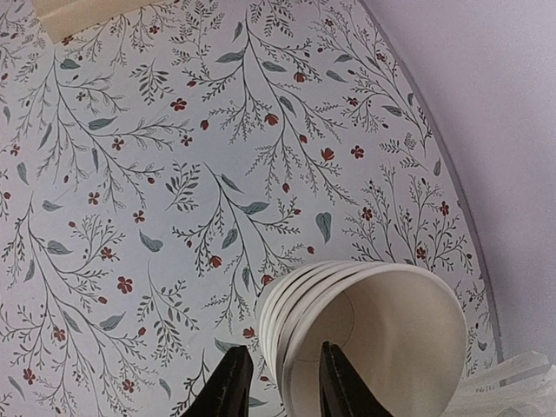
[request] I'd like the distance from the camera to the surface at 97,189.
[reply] ~0.263 m.
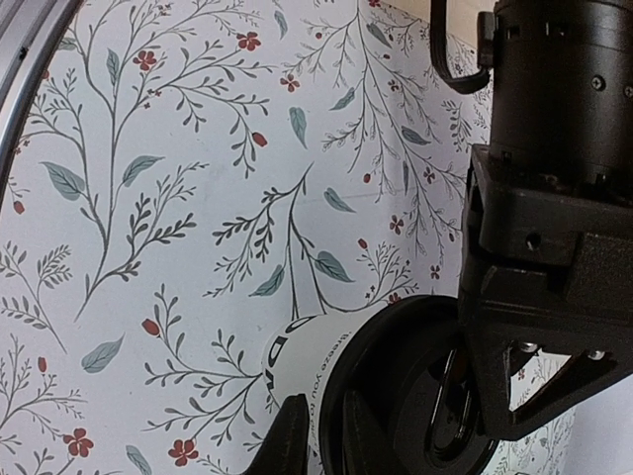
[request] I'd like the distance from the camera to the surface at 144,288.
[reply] ~0.165 m.
